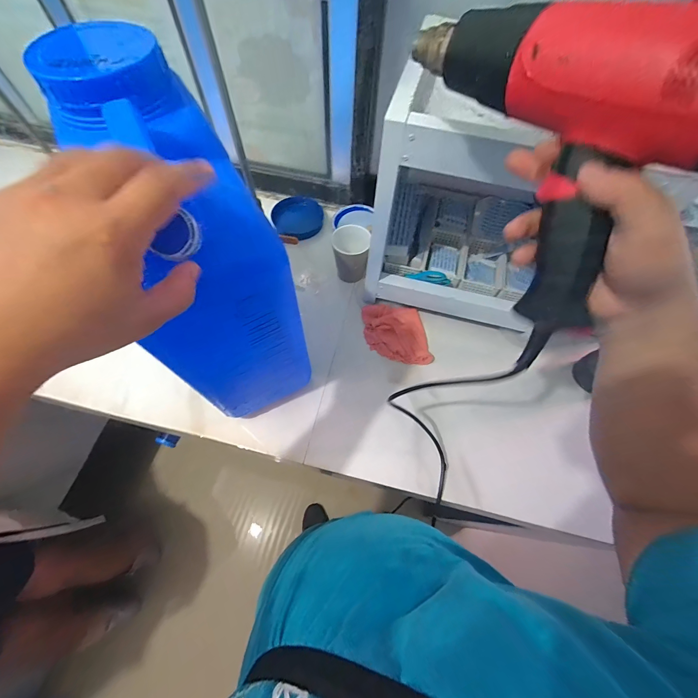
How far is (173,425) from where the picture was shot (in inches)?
22.41

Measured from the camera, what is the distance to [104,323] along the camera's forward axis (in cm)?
17.9

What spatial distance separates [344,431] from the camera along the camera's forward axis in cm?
57.9

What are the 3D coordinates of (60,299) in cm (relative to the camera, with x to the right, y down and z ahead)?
(-14.6, -2.5, 16.2)

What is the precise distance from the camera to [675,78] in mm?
169

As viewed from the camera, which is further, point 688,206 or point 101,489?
point 101,489

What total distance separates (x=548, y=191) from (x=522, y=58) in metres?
0.089

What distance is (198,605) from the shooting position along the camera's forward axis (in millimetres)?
1194

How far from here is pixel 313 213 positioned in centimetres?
78.3

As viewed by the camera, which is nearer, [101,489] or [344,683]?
[344,683]

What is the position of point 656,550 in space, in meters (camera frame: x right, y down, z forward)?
(0.233, 0.153, 0.244)

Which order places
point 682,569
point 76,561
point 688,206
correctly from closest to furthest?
point 682,569 → point 688,206 → point 76,561

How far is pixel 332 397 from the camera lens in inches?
23.61

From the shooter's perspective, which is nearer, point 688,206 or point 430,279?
point 688,206

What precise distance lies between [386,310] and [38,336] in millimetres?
546

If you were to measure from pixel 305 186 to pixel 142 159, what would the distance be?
67.6cm

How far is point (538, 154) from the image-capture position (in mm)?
267

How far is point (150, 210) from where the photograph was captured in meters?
0.172

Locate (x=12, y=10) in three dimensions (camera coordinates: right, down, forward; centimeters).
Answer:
(-69.3, -69.6, 66.1)

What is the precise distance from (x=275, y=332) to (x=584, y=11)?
35.1 cm

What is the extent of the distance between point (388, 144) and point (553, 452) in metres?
0.551

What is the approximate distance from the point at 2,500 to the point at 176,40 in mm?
1285

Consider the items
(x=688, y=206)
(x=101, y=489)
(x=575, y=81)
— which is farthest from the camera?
(x=101, y=489)
